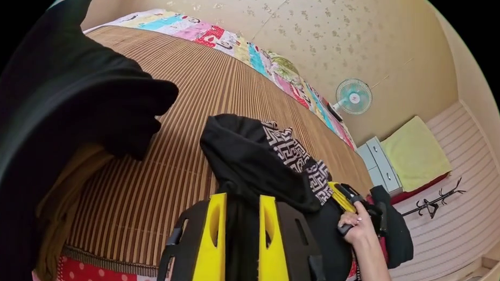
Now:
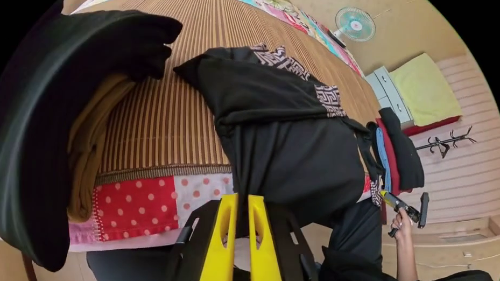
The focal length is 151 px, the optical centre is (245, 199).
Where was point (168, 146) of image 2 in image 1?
[135, 241]
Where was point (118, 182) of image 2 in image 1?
[82, 262]
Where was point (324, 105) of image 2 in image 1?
[315, 193]
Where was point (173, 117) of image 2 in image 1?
[146, 206]
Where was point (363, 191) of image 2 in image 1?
[349, 275]
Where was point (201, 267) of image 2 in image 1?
on the gripper
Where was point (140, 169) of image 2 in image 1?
[103, 259]
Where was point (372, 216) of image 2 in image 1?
out of view
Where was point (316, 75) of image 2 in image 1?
[311, 156]
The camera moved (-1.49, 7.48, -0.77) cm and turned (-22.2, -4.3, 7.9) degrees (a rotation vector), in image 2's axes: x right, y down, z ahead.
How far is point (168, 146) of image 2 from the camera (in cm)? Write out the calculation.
Match in image 1: (135, 241)
Lens distortion: too large to triangulate
Depth by eye ≈ 18.0 cm
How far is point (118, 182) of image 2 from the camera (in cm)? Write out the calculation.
Match in image 1: (82, 262)
Lens distortion: too large to triangulate
Depth by eye ≈ 15.4 cm
